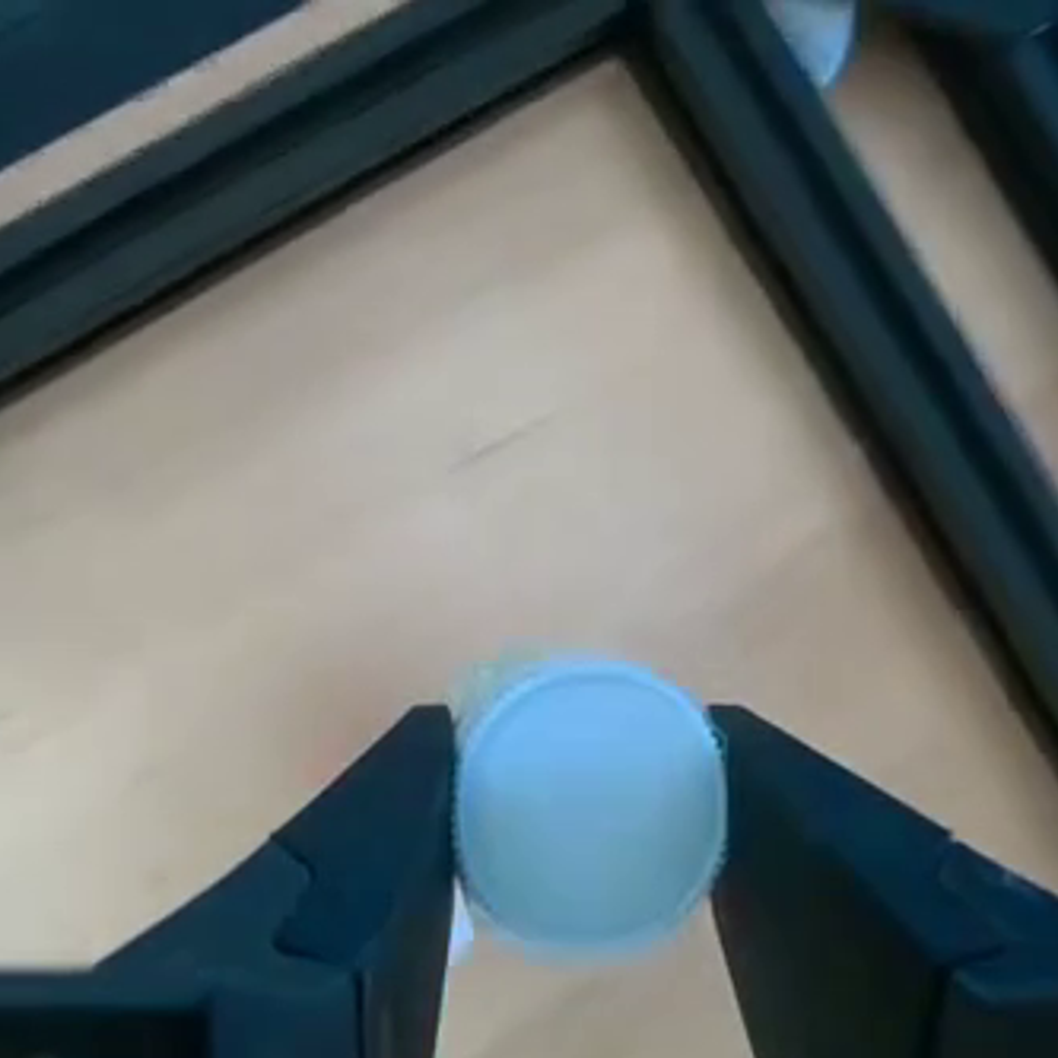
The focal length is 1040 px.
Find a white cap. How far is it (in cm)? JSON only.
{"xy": [589, 805], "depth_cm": 9.1}
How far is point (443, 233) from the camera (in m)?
0.194
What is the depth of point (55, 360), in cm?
17.9
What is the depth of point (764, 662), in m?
0.201
